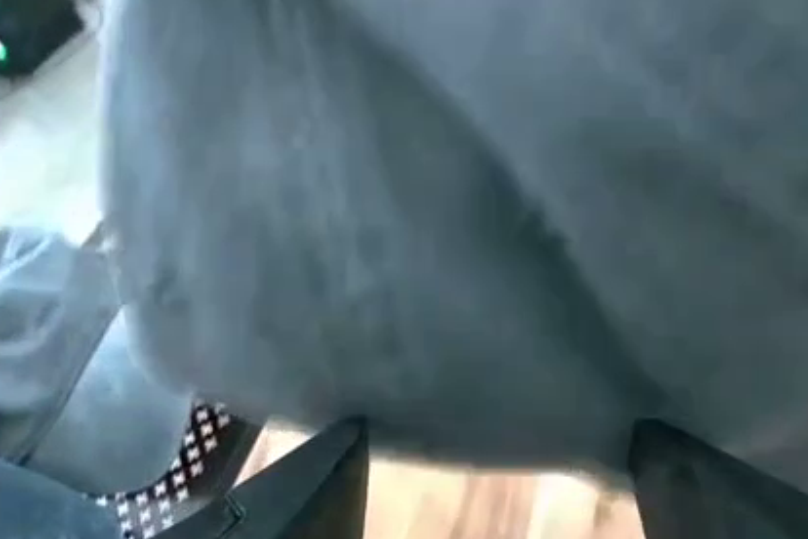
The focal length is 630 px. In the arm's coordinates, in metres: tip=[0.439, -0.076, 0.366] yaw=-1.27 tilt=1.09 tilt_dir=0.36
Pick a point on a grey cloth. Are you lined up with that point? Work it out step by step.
Grey cloth: pixel (598, 225)
Spot straight below the gripper: (501, 459)
Error right in the picture ≈ 0.017 m
Error up in the picture ≈ 0.015 m
Picture right, in the arm's axes = (cos(yaw), sin(yaw)) = (cos(-1.27), sin(-1.27)) = (0.296, -0.955)
Picture up, in the arm's axes = (-sin(yaw), cos(yaw)) = (0.955, 0.296)
Move = error right * picture right + error up * picture up = 0.017 * (0.296, -0.955) + 0.015 * (0.955, 0.296) = (0.019, -0.012) m
Target = tip + move = (0.439, -0.076) + (0.019, -0.012) = (0.458, -0.088) m
Length of the move = sqrt(0.019^2 + (-0.012)^2) = 0.022 m
Lined up (within 0.02 m)? 0.022 >= 0.02, so no
